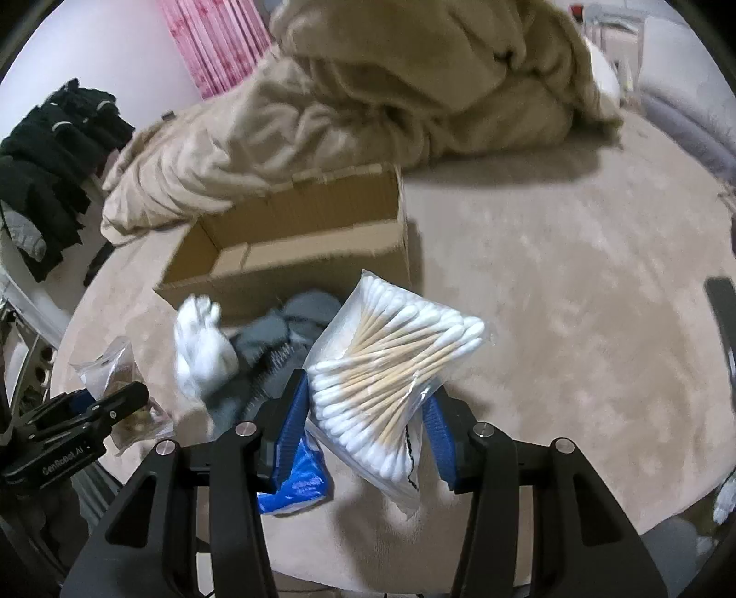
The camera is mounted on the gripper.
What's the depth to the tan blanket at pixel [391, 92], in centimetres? ~29.2 cm
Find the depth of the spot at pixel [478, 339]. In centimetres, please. ~10.5 cm
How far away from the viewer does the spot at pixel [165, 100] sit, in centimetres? ~159.7 cm
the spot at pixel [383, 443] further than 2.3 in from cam yes
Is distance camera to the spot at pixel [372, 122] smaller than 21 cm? no
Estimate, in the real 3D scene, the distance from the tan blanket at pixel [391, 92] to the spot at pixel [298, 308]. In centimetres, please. ~29.8 cm
